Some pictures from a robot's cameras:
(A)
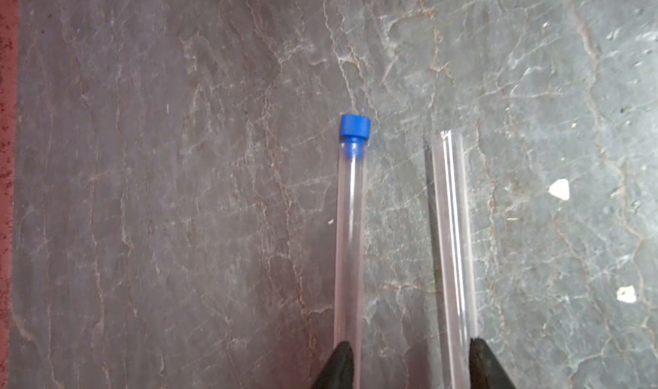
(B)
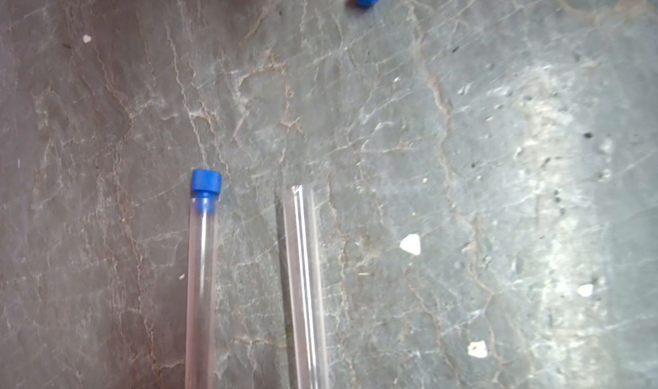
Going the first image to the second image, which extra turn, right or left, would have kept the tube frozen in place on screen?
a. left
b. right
a. left
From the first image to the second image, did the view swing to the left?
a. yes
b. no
b. no
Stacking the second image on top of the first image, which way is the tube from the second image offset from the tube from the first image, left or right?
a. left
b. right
a. left
